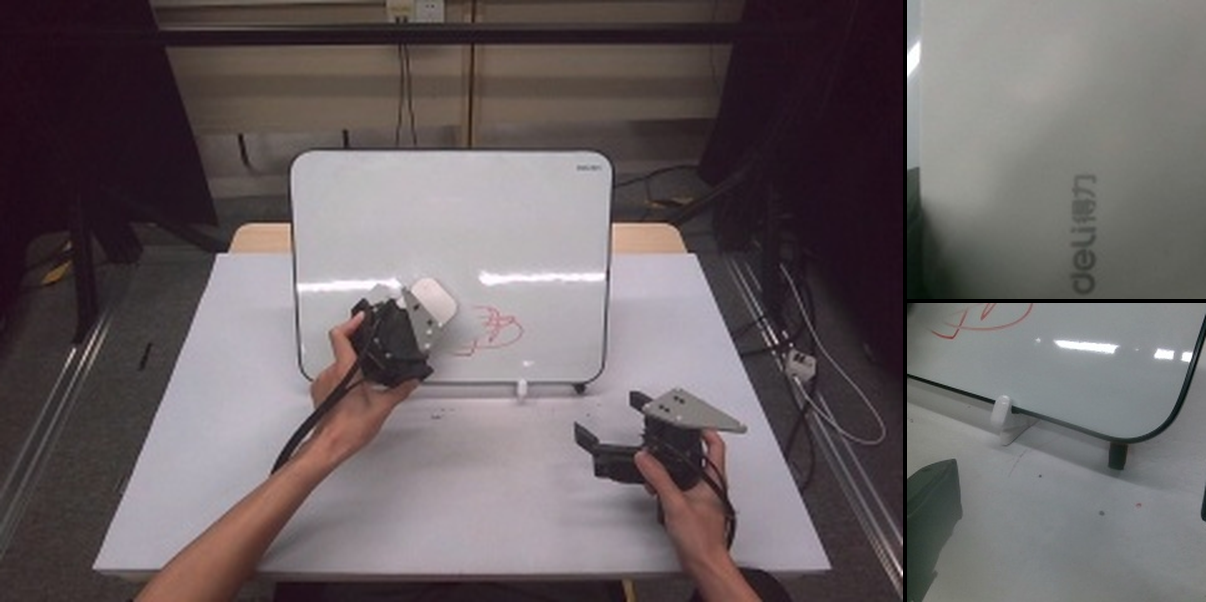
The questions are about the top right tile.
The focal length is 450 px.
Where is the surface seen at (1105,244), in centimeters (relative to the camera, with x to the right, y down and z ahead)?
(0.9, 1.7, 8.2)

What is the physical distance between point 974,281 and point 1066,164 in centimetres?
2.8

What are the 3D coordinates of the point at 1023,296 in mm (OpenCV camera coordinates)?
(-6, 27, 83)

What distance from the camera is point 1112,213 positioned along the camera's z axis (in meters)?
0.082

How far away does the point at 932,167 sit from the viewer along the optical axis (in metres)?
0.081

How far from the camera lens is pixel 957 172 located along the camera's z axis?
3.19 inches

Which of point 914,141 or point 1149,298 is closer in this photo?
point 1149,298

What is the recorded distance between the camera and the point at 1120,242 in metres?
0.083

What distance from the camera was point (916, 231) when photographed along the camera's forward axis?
0.079m

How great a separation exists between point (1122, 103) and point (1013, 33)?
0.076 ft

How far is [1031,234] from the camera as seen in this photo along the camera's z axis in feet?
0.267

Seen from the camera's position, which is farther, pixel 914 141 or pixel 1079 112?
pixel 914 141

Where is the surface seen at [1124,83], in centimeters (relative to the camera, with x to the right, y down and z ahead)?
(1.2, -1.2, 8.1)

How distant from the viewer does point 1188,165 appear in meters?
0.083

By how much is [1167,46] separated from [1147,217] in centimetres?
3.1

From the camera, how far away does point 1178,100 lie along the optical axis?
0.082 meters

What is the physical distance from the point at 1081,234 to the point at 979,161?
2.3 cm

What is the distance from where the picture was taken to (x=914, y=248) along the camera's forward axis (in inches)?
3.06

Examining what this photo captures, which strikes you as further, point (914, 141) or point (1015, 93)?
point (914, 141)

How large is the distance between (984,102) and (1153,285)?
0.046 meters
